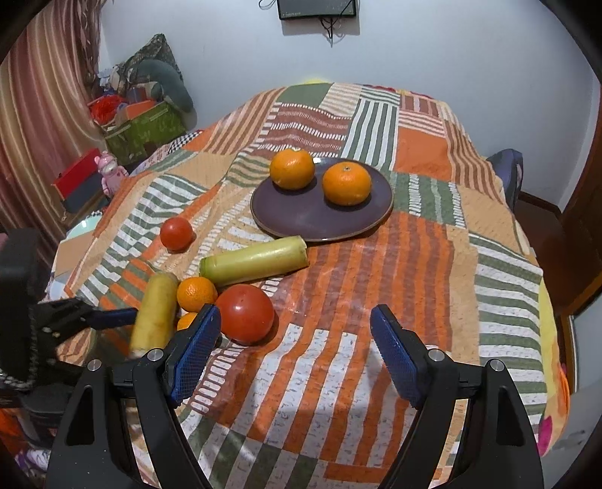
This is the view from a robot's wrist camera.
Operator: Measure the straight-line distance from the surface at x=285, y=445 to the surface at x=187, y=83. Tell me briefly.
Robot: My estimate is 179.6 cm.
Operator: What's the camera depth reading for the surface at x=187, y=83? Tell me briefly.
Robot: Maybe 116.5 cm.
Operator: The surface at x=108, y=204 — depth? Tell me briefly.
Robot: That's 73.2 cm.
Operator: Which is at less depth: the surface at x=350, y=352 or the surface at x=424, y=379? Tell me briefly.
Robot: the surface at x=424, y=379
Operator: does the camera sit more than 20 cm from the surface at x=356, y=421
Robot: nope
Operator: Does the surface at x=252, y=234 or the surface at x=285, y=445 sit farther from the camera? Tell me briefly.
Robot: Probably the surface at x=252, y=234.
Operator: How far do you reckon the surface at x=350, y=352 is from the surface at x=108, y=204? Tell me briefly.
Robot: I'd say 103.5 cm.
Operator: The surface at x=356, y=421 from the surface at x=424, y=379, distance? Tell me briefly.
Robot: Around 9.5 cm.
